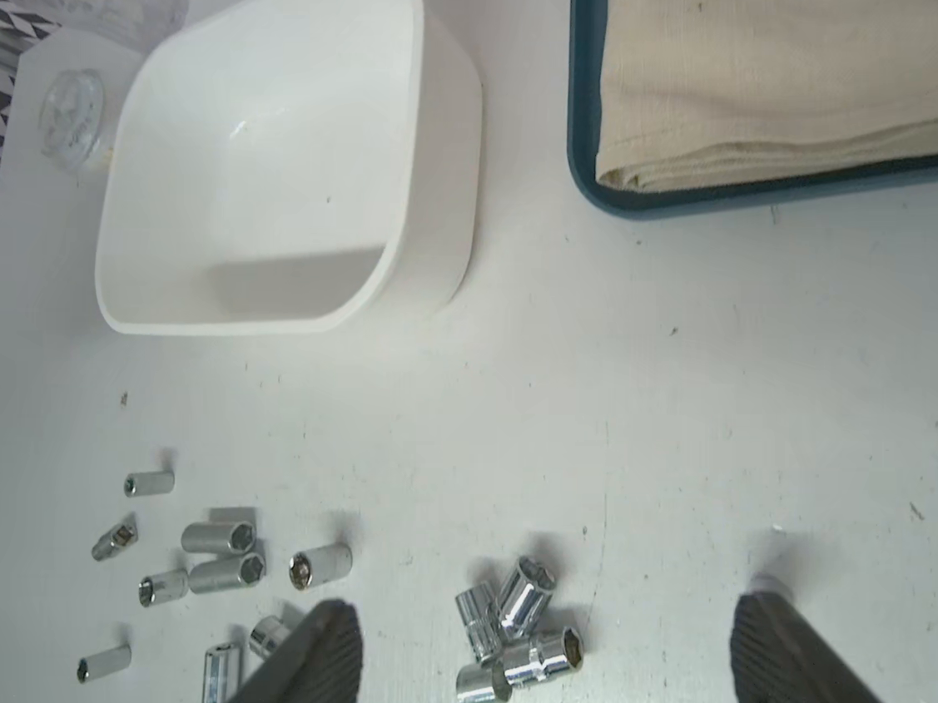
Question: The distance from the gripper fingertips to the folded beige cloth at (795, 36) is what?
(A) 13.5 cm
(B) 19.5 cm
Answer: B

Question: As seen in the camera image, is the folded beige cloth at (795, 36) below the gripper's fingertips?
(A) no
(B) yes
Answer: A

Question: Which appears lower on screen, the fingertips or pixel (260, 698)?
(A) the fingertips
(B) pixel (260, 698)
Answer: B

